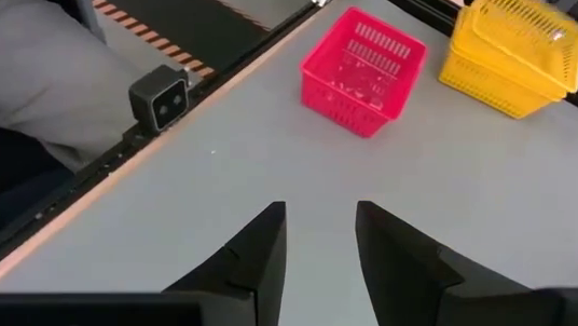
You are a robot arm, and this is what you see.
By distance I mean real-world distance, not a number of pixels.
- Tell me the distance between the spot at <114, 170> and the spot at <305, 109>.
- approx. 206 millimeters
- For this photo, is the spot at <563, 49> or the spot at <242, 208> closer to the camera?
- the spot at <242, 208>
- Compared to the spot at <114, 170>, how much farther from the lens is the spot at <305, 109>?
- approx. 87 millimeters
- Which is at a greater distance from the camera, the spot at <348, 195> or the spot at <315, 304>?
- the spot at <348, 195>
- I'd like to know the distance between the spot at <348, 195> and the spot at <242, 208>.
- approx. 108 millimeters
- Say the depth of the spot at <393, 102>.
- approx. 397 millimeters
